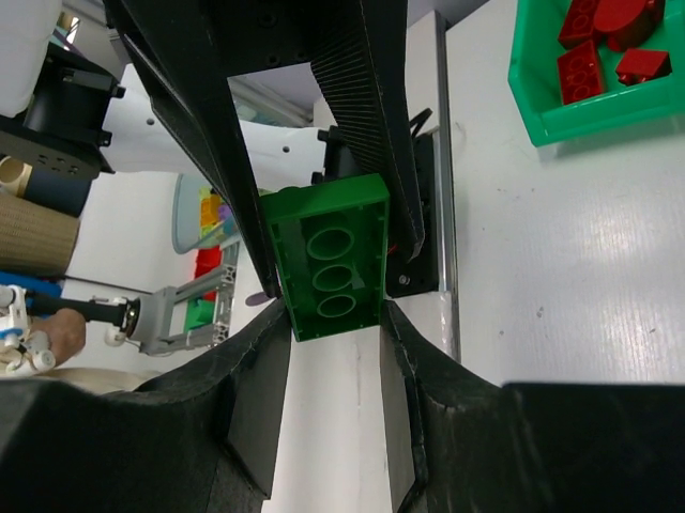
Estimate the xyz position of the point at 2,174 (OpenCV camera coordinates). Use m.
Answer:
(-1.614, -0.370, 1.923)

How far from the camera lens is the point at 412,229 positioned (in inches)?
4.34

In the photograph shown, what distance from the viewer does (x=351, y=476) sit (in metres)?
0.492

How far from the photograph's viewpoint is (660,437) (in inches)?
1.23

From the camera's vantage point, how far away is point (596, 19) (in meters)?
0.357

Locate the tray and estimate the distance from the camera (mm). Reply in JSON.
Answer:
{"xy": [531, 122], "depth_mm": 365}

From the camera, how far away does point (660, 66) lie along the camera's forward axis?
30.9 centimetres

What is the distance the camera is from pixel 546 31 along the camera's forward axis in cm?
38.3

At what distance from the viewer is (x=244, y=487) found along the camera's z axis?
0.083 meters

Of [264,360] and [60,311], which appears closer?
[264,360]

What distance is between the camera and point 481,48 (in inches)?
19.70

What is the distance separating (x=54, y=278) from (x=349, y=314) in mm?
2294

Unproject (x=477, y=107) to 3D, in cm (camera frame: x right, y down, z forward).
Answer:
(14.6, -16.9, 48.0)

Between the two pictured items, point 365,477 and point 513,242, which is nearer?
point 513,242

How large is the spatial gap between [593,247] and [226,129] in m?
0.342

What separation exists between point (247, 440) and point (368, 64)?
87 millimetres

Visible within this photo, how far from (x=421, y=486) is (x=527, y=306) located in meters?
0.341

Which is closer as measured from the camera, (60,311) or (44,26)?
(44,26)
